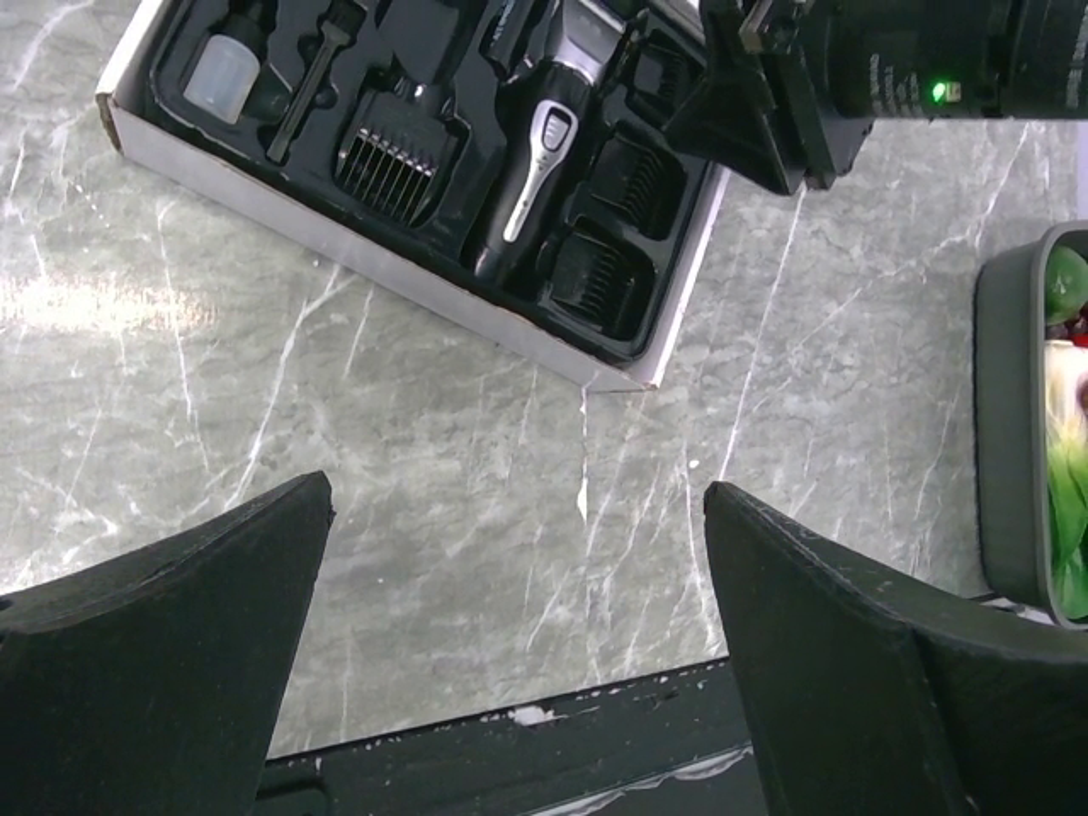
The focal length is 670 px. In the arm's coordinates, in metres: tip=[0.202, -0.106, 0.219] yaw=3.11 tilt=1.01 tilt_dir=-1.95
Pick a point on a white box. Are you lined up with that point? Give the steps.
White box: at (145, 143)
Spot straight below the gripper: (329, 460)
Offset right in the image ≈ -0.084 m
Offset up in the image ≈ 0.131 m
Image right, in the arm's axes = (cos(yaw), sin(yaw)) = (cos(3.11), sin(3.11)) = (-1.000, 0.032)
Image up, in the arm's axes = (-sin(yaw), cos(yaw)) = (-0.032, -1.000)
Move = offset right * image right + offset up * image up = -0.084 * (-1.000, 0.032) + 0.131 * (-0.032, -1.000) = (0.080, -0.134) m
New position = tip + move = (0.202, -0.106) + (0.080, -0.134) = (0.282, -0.240) m
Length of the move = sqrt(0.080^2 + (-0.134)^2) = 0.156 m
Lined up (within 0.02 m)? 0.156 >= 0.02, so no
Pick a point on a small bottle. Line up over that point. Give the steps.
Small bottle: at (221, 84)
Spot straight below the gripper: (329, 460)
Offset right in the image ≈ -0.058 m
Offset up in the image ≈ 0.153 m
Image right, in the arm's axes = (cos(yaw), sin(yaw)) = (cos(3.11), sin(3.11)) = (-1.000, 0.032)
Image up, in the arm's axes = (-sin(yaw), cos(yaw)) = (-0.032, -1.000)
Move = offset right * image right + offset up * image up = -0.058 * (-1.000, 0.032) + 0.153 * (-0.032, -1.000) = (0.053, -0.155) m
New position = tip + move = (0.202, -0.106) + (0.053, -0.155) = (0.255, -0.261) m
Length of the move = sqrt(0.053^2 + (-0.155)^2) = 0.164 m
Already lined up (within 0.02 m)? 0.164 >= 0.02, so no
